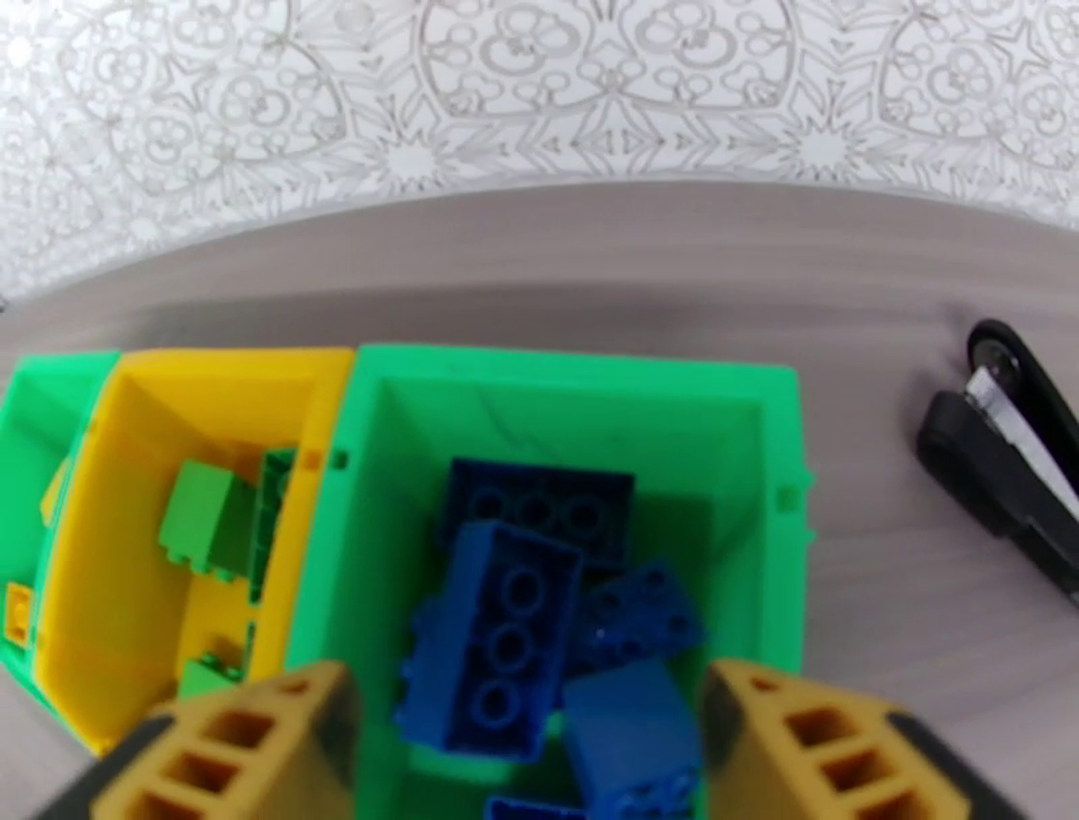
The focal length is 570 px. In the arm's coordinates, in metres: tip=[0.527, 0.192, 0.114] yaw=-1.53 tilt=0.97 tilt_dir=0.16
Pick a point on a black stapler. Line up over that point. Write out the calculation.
Black stapler: at (1005, 432)
Spot straight below the gripper: (584, 692)
Error right in the picture ~ 0.175 m
Error up in the picture ~ 0.070 m
Picture right, in the arm's axes = (cos(yaw), sin(yaw)) = (cos(-1.53), sin(-1.53)) = (0.041, -0.999)
Picture up, in the arm's axes = (-sin(yaw), cos(yaw)) = (0.999, 0.041)
Move = error right * picture right + error up * picture up = 0.175 * (0.041, -0.999) + 0.070 * (0.999, 0.041) = (0.077, -0.172) m
Target = tip + move = (0.527, 0.192) + (0.077, -0.172) = (0.604, 0.020) m
Length of the move = sqrt(0.077**2 + (-0.172)**2) = 0.188 m
Already lined up (within 0.02 m)? 0.188 >= 0.02, so no
